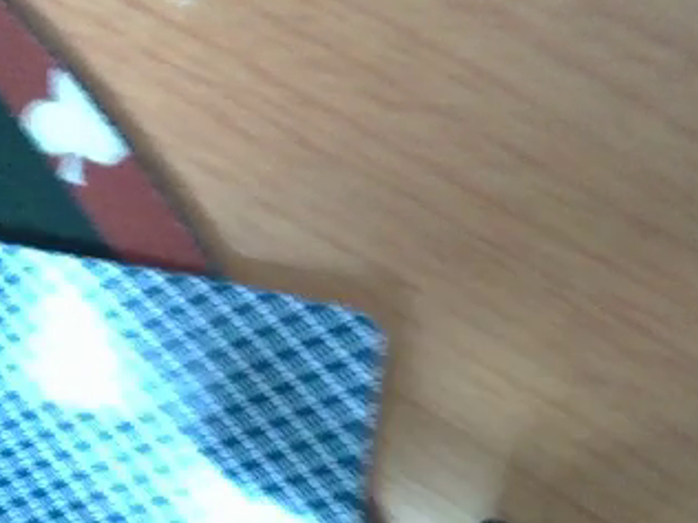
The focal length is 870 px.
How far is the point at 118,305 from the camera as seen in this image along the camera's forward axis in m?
0.111

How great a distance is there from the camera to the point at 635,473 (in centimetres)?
9.7

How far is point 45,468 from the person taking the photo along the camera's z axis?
0.384 feet

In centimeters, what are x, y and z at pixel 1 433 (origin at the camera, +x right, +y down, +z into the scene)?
(-5.0, 2.5, 11.9)

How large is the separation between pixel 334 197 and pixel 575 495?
0.140ft

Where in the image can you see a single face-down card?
[102, 479]

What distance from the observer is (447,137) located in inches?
3.90

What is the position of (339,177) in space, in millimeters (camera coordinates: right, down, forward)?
(-1, -10, 103)

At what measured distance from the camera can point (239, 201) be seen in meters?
0.107

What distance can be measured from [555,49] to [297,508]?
0.061m

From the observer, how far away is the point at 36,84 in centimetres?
11.2

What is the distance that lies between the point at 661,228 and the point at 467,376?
0.026 metres

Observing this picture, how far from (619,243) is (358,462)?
0.126 ft

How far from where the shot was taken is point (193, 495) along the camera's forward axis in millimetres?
110

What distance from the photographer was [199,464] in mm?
110
